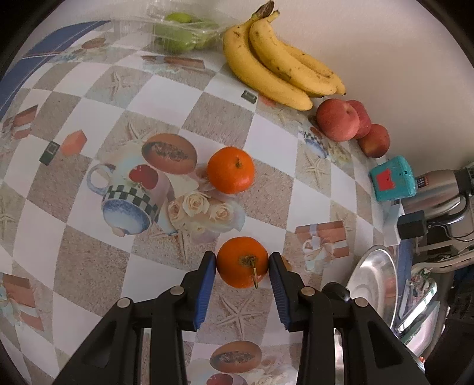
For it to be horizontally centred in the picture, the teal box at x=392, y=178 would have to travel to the left.
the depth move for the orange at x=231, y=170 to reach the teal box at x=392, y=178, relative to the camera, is farther
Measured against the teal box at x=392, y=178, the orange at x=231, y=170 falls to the left in the image.
